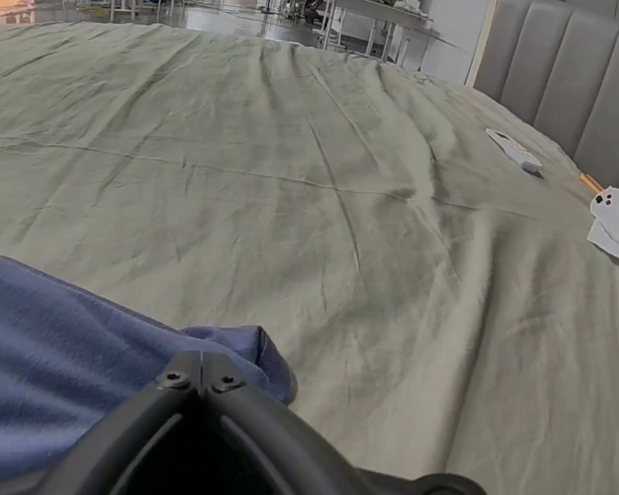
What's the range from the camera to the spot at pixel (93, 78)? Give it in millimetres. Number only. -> 353
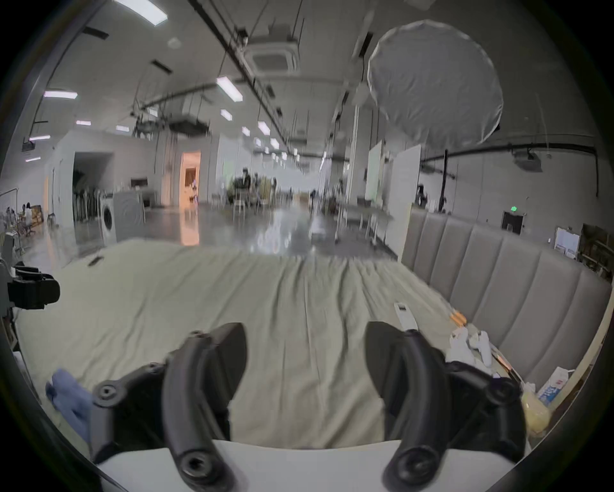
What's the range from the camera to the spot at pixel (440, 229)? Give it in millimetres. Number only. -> 694
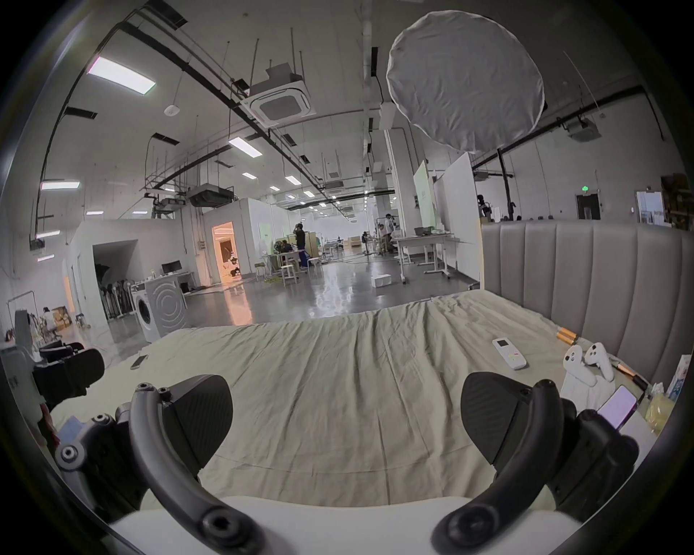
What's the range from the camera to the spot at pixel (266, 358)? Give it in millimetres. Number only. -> 664
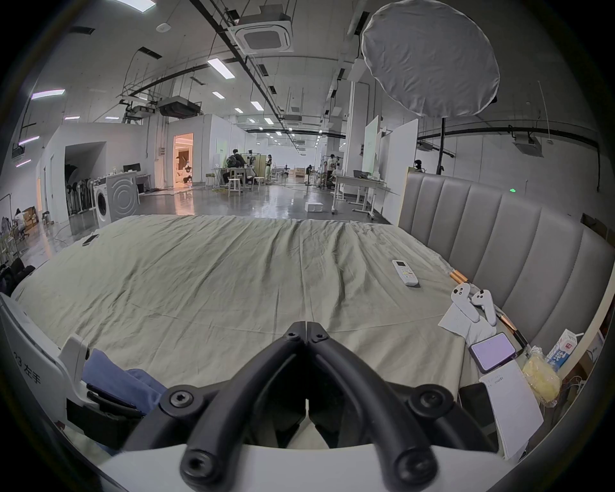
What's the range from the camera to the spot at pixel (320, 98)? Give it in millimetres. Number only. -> 5903
